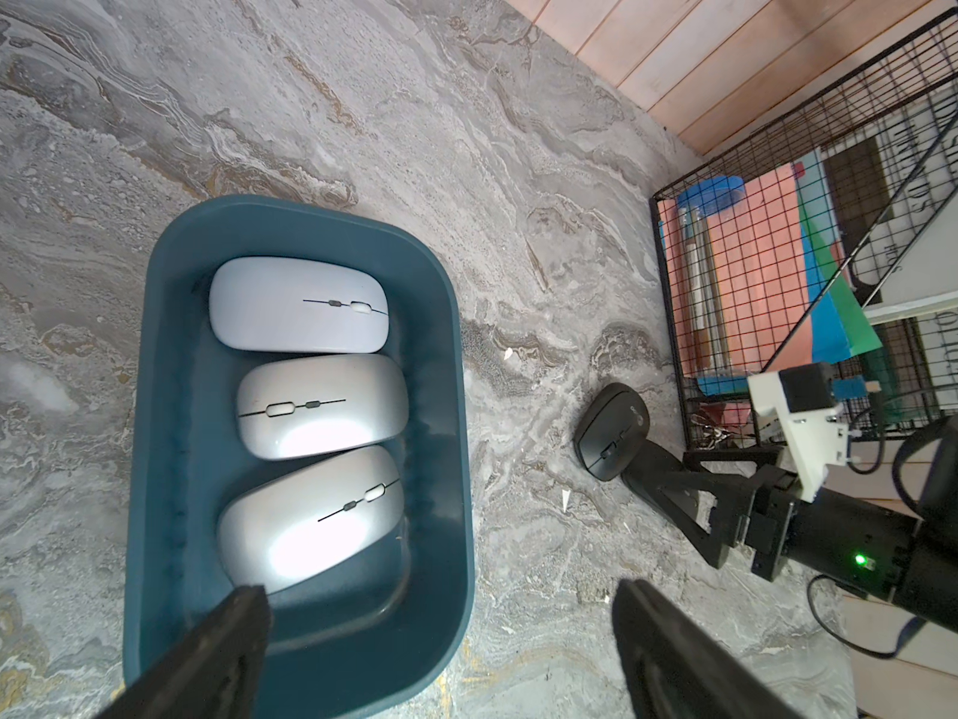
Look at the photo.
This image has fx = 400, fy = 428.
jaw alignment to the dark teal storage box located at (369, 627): 45 millimetres to the left, then 167 millimetres down
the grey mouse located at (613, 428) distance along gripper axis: 241 millimetres
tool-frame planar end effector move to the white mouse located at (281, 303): 98 millimetres to the left, then 9 millimetres up
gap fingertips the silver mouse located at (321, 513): 161 millimetres
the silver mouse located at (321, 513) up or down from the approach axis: down
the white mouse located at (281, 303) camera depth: 248 millimetres
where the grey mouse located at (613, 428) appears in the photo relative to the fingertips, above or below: above
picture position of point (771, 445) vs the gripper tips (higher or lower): higher
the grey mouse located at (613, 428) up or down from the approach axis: down
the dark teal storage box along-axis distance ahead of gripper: 98 millimetres
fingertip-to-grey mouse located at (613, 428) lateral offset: 157 millimetres to the right
